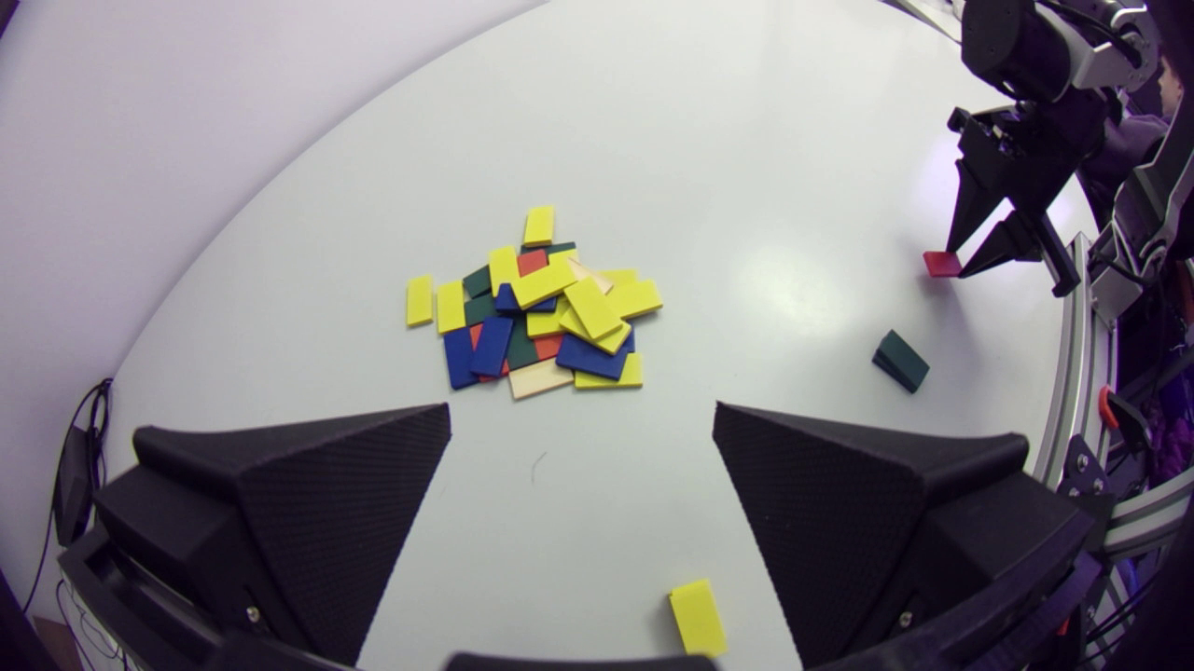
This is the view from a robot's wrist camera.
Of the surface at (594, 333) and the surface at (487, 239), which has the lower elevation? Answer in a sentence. It's the surface at (487, 239).
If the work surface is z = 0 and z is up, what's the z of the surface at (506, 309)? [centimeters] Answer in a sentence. It's 1.8 centimetres up.
